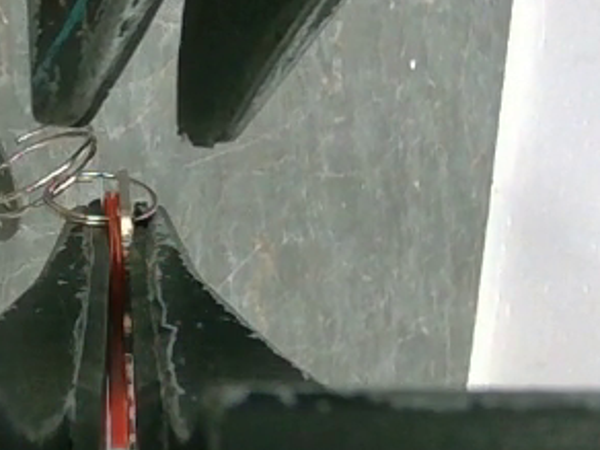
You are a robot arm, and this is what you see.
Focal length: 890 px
How far is it from the point at (364, 52) over to the point at (298, 331)?
A: 21.4 centimetres
B: 44.8 centimetres
C: 30.9 centimetres
-> A: 21.4 centimetres
Estimate how far the point at (261, 216) lies from the point at (463, 227) in the physical scene.
A: 47.8 centimetres
B: 26.8 centimetres
-> B: 26.8 centimetres
How far does the camera sit from the point at (586, 301)?
A: 83.9 centimetres
B: 30.9 centimetres
C: 138.2 centimetres
D: 50.9 centimetres
-> A: 83.9 centimetres
which is nearer, the point at (559, 233) or the point at (294, 93)
A: the point at (559, 233)
B: the point at (294, 93)
-> B: the point at (294, 93)
distance from camera to the point at (261, 216)?
A: 133.1 centimetres
B: 61.7 centimetres
-> B: 61.7 centimetres
What is the depth value of the point at (463, 227)?
A: 145.3 centimetres
B: 82.7 centimetres
C: 255.1 centimetres
D: 448.0 centimetres
-> B: 82.7 centimetres
